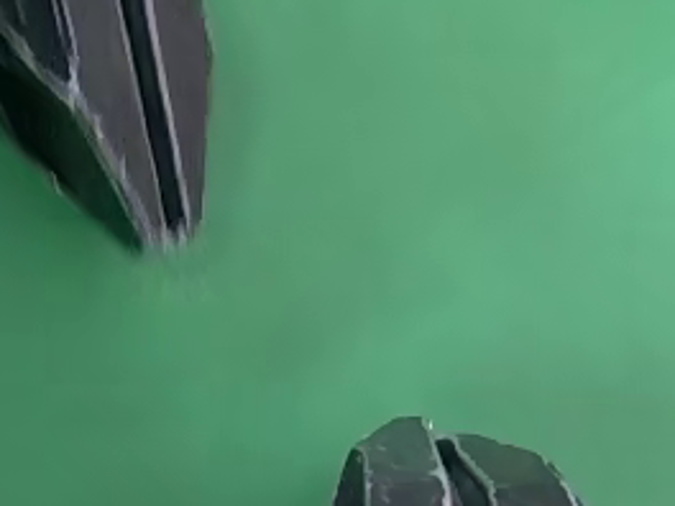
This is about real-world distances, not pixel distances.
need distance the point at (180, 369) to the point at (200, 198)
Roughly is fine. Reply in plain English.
Measured in 3D, the distance from the point at (180, 369) to the point at (200, 198) is 0.02 m.
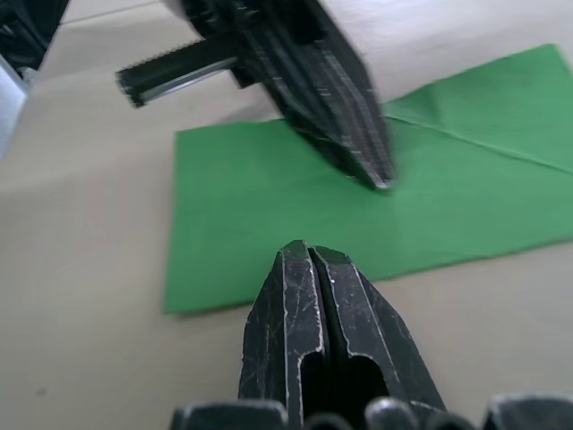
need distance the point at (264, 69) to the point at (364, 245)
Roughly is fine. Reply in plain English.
Measured in 3D, the distance from the point at (264, 69) to the point at (364, 245) is 0.07 m.
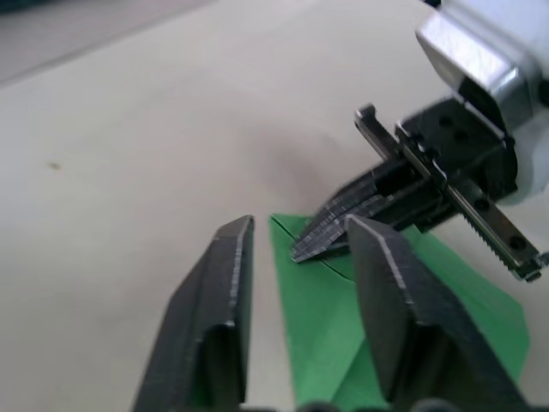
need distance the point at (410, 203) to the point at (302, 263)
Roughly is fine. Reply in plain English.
Measured in 3D, the distance from the point at (410, 203) to the point at (302, 263) is 0.06 m.
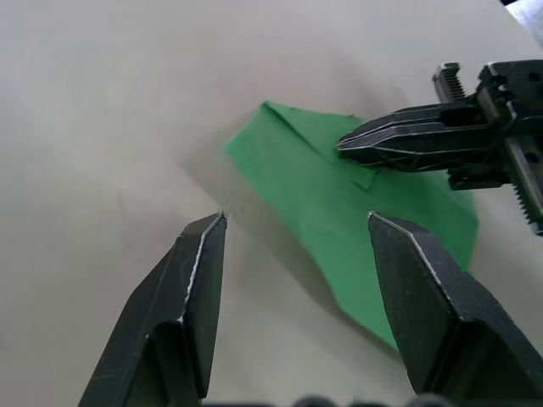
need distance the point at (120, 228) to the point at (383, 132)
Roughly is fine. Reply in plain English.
Measured in 3D, the distance from the point at (120, 228) to the point at (383, 132) is 0.13 m.
